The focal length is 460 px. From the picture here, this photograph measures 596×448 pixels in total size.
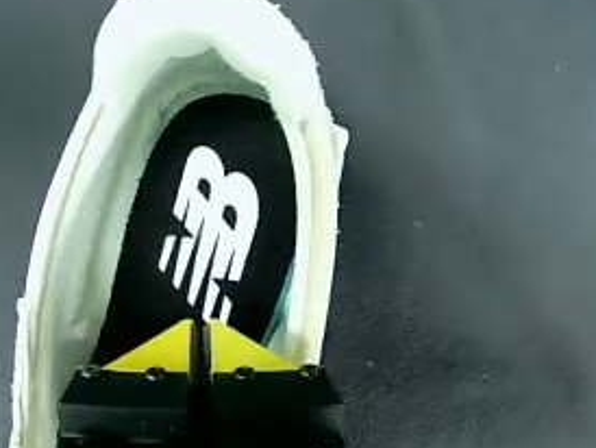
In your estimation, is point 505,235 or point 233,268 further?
point 505,235

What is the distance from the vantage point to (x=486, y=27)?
0.196 m

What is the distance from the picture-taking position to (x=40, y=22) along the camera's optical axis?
0.589ft

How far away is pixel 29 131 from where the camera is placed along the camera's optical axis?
0.597 ft

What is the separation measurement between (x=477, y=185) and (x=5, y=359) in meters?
0.239

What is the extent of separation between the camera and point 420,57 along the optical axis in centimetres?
19.4

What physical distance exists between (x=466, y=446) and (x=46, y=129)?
25.9 centimetres

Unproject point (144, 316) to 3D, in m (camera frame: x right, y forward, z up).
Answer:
(-0.049, 0.142, -0.031)

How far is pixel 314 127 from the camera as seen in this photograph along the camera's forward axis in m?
0.100

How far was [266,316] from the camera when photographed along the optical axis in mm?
147

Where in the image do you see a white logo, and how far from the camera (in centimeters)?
(212, 218), 14.7 centimeters

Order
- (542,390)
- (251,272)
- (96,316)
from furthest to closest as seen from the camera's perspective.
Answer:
(542,390) → (251,272) → (96,316)

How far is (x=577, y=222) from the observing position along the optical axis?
0.670 ft

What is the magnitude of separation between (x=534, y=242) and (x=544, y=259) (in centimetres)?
1.2

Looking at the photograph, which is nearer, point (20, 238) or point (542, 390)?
point (20, 238)

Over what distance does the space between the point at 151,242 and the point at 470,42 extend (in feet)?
0.551

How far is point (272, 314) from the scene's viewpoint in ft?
0.474

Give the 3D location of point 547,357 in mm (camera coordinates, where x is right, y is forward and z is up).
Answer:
(131, 206, -72)
